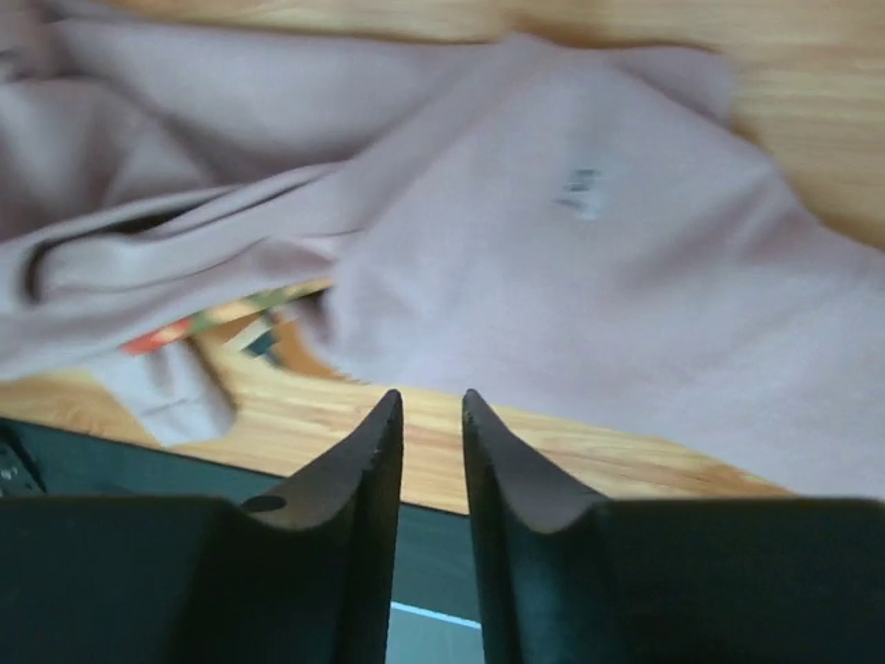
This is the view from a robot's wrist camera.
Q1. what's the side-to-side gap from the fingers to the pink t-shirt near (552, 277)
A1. Right 4.8 cm

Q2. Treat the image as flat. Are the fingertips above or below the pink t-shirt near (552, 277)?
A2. Below

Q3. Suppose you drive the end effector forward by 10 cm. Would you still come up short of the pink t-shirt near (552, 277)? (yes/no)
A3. No

